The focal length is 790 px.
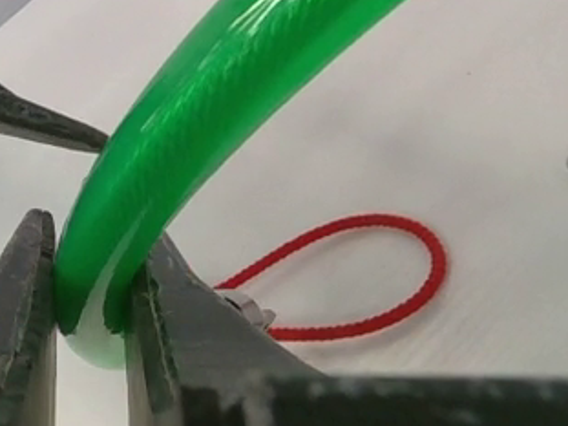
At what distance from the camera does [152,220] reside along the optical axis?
0.095 metres

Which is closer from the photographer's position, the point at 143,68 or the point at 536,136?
the point at 536,136

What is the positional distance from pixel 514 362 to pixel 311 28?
246mm

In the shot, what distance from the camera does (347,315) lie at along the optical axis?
33.8 cm

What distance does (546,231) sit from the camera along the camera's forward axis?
1.080 ft

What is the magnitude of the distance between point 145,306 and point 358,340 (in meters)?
0.238

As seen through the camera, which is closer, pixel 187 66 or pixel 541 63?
pixel 187 66

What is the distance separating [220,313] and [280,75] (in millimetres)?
32

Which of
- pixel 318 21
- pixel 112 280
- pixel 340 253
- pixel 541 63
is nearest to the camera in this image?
pixel 318 21

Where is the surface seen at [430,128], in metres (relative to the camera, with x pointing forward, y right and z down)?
(0.387, 0.065, -0.040)

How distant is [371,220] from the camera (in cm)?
36.3

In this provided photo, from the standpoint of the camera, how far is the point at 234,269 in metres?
0.378

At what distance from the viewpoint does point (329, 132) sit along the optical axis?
0.412 meters

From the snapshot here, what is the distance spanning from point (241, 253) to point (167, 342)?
0.297m

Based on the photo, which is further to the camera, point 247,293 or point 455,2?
point 455,2

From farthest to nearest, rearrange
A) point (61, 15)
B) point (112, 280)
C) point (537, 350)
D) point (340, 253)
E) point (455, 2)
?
point (61, 15), point (455, 2), point (340, 253), point (537, 350), point (112, 280)

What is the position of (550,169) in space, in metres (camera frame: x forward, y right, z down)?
(0.347, 0.103, -0.019)

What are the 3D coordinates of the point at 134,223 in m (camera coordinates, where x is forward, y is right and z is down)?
(0.094, -0.018, 0.001)

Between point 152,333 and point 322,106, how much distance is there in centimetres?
34.5

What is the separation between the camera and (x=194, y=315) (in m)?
0.094

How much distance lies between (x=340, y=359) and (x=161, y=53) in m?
0.278

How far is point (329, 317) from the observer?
0.341m

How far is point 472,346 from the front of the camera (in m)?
0.310
